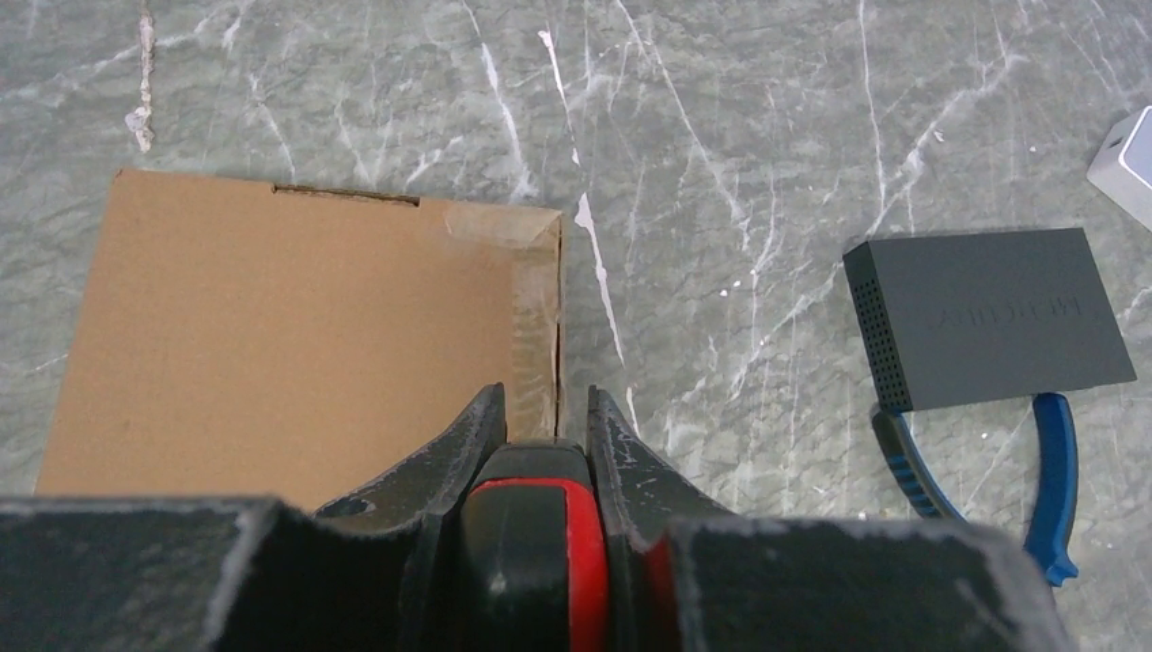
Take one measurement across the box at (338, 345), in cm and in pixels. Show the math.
Physical size ≈ 18.4 cm
Edge pixels: (77, 331), (558, 358)
Size in pixels = √((558 − 77)² + (358 − 331)²) = 482 px
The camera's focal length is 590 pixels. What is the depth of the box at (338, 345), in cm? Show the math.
Depth = focal length × physical size ÷ size in pixels = 590 × 18.4 ÷ 482 = 22.5 cm
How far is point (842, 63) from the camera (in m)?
0.401
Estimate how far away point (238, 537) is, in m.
0.036
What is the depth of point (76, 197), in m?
0.287
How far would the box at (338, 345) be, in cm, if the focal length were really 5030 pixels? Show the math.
Depth = focal length × physical size ÷ size in pixels = 5030 × 18.4 ÷ 482 = 192.0 cm
